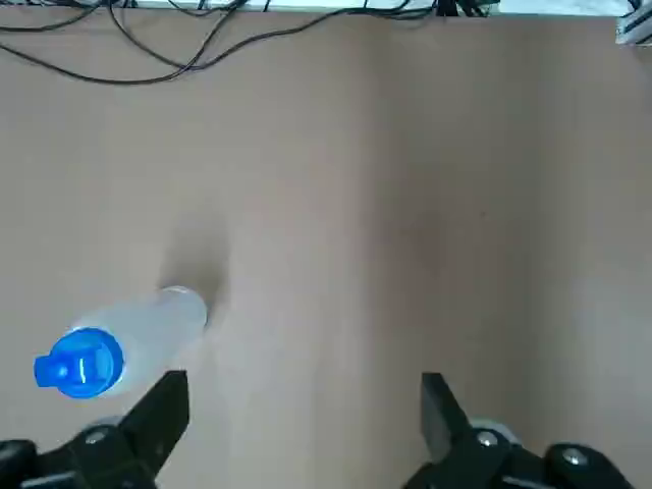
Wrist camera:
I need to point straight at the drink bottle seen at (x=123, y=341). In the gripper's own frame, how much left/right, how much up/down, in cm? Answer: 19.1cm to the left and 6.5cm down
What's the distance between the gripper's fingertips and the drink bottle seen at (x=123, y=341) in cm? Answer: Roughly 29.2cm
